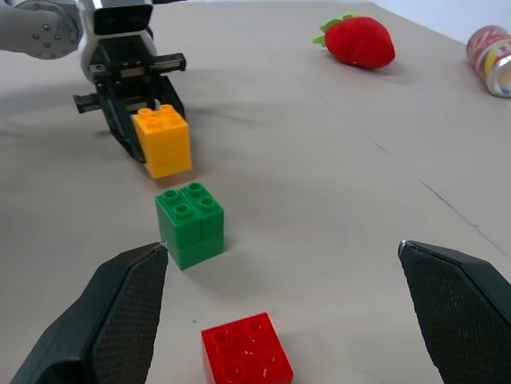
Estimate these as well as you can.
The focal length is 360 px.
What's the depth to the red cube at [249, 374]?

Roughly 13.8 cm.

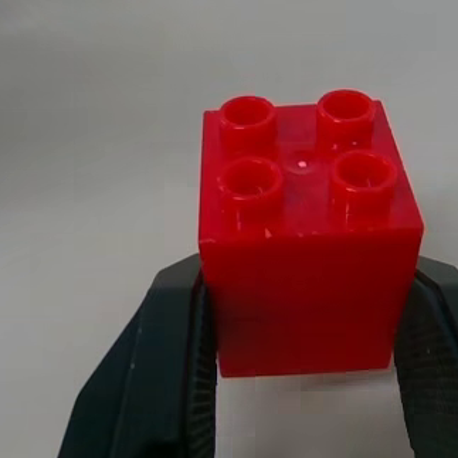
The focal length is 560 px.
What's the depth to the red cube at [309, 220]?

Roughly 7.7 cm.

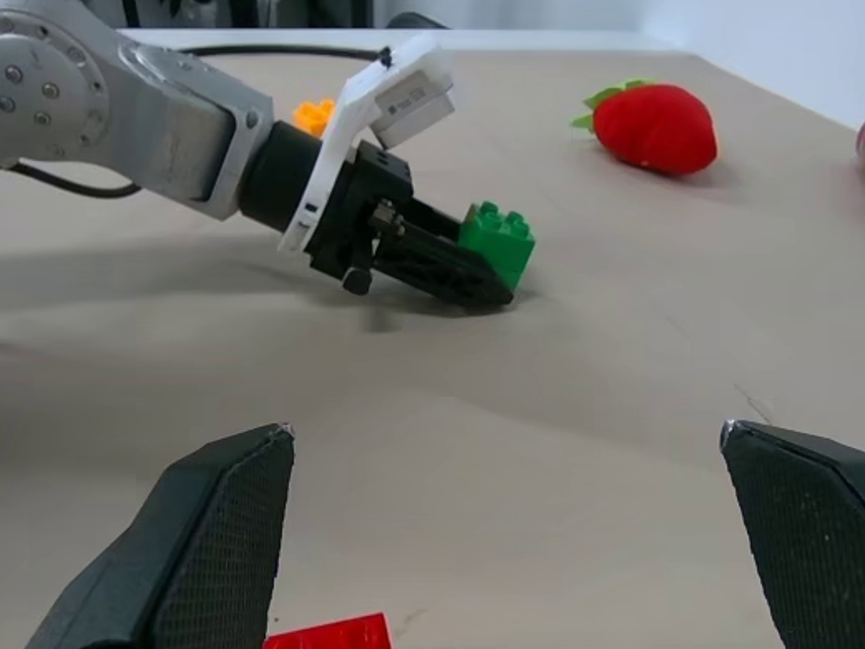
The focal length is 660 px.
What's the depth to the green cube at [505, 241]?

Roughly 32.1 cm.

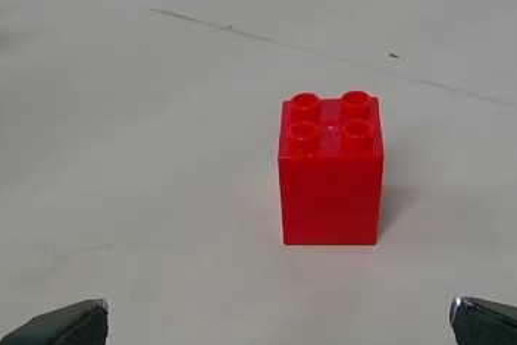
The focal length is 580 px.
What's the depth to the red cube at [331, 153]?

Roughly 16.4 cm.

